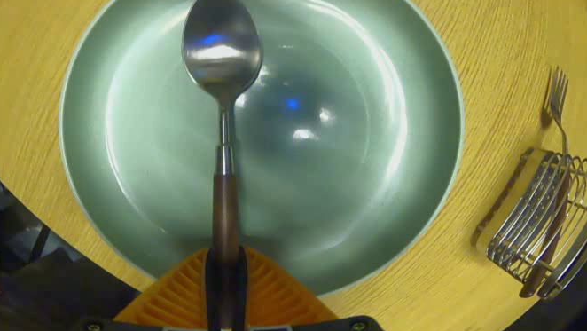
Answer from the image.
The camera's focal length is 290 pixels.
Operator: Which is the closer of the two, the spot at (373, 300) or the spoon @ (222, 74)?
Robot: spoon @ (222, 74)
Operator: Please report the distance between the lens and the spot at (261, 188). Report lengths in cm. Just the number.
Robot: 15.5
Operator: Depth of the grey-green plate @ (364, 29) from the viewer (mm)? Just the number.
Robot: 138
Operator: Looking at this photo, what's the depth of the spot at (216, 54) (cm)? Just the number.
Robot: 12.2
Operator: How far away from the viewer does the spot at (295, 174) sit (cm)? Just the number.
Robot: 15.5
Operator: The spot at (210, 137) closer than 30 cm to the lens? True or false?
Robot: true
